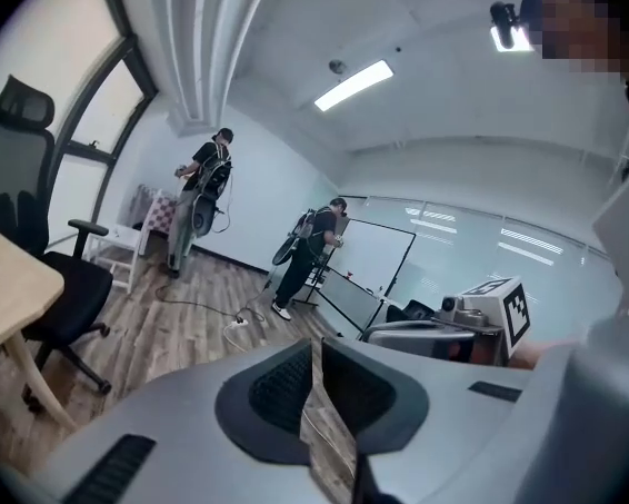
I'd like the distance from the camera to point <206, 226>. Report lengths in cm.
about 179cm
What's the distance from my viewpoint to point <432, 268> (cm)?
about 181cm
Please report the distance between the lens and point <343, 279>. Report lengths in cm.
about 241cm
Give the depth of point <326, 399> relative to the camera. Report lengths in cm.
about 105cm
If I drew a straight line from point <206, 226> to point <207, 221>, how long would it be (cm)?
about 6cm
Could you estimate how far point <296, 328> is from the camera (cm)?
about 198cm
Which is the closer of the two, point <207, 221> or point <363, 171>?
point <207, 221>
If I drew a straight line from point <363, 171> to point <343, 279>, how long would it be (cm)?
about 236cm
